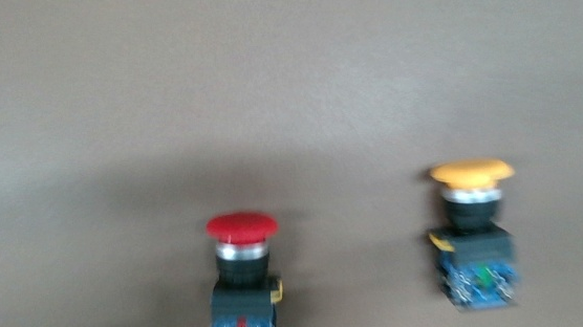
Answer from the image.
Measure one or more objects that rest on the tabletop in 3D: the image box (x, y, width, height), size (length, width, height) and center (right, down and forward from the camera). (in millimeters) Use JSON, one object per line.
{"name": "red push button switch", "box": [206, 212, 72, 33], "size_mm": [38, 13, 24], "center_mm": [-26, 35, 221]}

